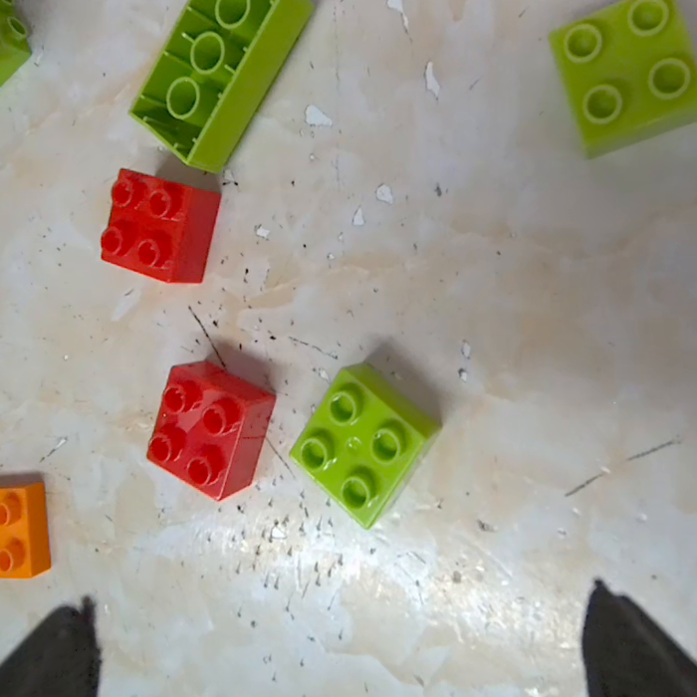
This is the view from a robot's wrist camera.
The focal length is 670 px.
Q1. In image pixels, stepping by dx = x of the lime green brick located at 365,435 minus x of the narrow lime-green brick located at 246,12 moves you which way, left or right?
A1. right

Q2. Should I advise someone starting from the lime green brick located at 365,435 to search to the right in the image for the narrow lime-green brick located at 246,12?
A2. no

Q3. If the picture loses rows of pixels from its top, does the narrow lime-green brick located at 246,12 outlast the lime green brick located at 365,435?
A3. no

